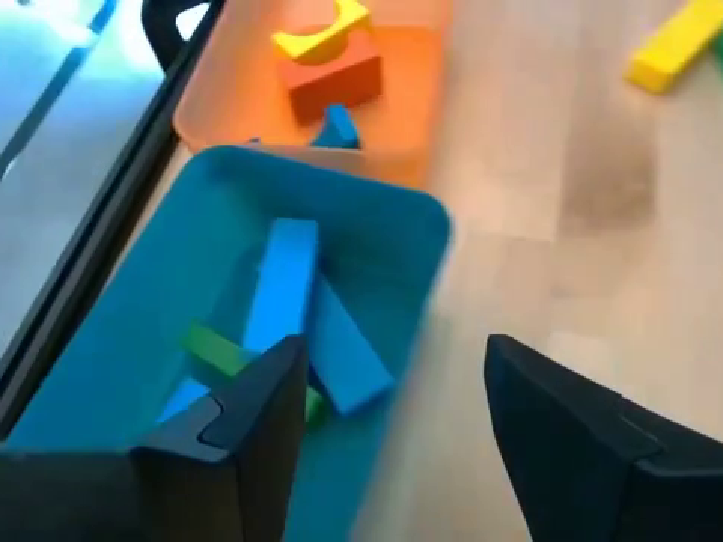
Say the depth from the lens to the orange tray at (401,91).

Around 32.2 centimetres.

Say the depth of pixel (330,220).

Around 24.1 centimetres.

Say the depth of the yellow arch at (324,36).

Around 30.8 centimetres.

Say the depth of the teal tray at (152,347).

Around 22.6 centimetres.

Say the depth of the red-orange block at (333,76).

Around 30.1 centimetres.

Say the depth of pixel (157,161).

Around 30.4 centimetres.

